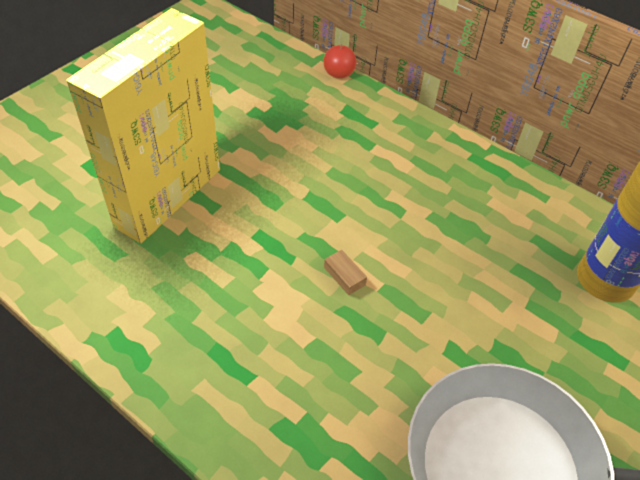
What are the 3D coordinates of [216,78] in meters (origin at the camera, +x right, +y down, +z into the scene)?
(-0.197, -0.307, 1.250)

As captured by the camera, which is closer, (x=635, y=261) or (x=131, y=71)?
(x=131, y=71)

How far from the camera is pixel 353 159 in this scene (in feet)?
3.707

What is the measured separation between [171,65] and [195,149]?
169 millimetres

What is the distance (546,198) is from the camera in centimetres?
109.2

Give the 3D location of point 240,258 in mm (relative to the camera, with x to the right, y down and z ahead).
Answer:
(-119, 28, 989)

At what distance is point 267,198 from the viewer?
3.497ft

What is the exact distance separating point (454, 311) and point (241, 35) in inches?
29.17

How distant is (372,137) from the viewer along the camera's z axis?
1166 mm

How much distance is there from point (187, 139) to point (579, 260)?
2.048 ft

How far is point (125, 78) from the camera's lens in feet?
2.628

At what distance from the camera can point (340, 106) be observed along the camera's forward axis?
1.215m

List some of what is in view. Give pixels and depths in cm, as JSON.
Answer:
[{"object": "box", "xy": [149, 122], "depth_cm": 87.9}]

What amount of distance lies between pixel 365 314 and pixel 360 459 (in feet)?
0.686

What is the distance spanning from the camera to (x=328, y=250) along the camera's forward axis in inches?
39.56

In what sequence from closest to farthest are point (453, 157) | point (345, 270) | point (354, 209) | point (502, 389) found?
1. point (502, 389)
2. point (345, 270)
3. point (354, 209)
4. point (453, 157)

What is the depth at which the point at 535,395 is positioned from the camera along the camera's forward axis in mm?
845

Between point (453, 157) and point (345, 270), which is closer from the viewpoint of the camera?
point (345, 270)
